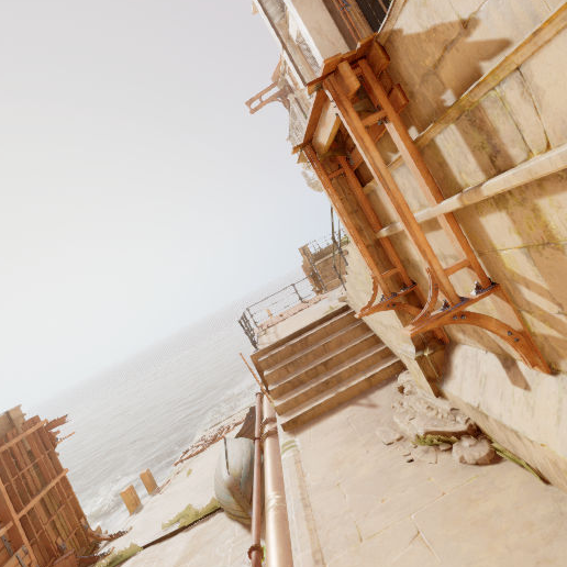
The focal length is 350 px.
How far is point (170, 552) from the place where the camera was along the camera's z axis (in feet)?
30.4

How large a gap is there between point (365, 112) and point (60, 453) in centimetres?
6758

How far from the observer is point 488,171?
282 cm

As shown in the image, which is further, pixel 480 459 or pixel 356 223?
pixel 356 223

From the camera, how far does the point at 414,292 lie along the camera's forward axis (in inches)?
213

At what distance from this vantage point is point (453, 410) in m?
5.06

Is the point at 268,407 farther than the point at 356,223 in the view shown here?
Yes

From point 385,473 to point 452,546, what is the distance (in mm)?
1426

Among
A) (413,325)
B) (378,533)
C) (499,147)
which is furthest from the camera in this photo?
(378,533)

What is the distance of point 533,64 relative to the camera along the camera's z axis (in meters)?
2.04

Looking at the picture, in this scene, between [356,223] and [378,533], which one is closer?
[378,533]

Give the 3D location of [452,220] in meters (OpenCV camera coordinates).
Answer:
(1.63, -0.63, 3.46)

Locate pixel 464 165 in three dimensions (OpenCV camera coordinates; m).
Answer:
(1.55, -1.03, 3.02)

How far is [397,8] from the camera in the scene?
278cm

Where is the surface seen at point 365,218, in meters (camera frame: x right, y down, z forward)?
(1.23, -1.02, 5.35)

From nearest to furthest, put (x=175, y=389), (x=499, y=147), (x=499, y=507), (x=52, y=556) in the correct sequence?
(x=499, y=147)
(x=499, y=507)
(x=52, y=556)
(x=175, y=389)

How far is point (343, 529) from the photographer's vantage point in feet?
14.5

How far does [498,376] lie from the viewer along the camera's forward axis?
4136 millimetres

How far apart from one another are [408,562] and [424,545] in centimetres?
23

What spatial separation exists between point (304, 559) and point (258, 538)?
2593 mm

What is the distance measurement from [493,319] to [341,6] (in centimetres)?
911

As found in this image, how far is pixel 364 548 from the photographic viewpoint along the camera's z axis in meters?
4.02

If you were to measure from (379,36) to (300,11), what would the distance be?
7.77m
